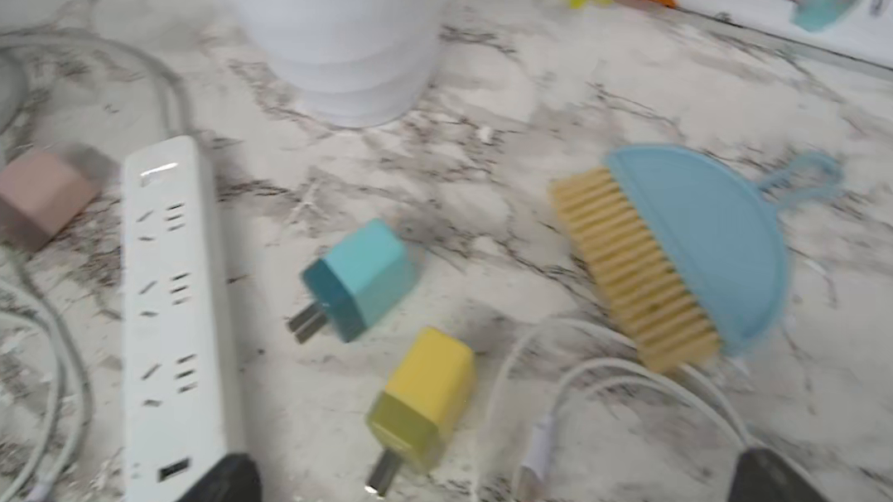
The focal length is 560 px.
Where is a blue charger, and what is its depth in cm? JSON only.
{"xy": [362, 279], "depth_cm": 25.3}
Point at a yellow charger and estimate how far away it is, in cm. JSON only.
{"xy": [428, 401], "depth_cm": 22.1}
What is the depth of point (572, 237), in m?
0.297
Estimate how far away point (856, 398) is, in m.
0.254
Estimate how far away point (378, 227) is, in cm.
26.6
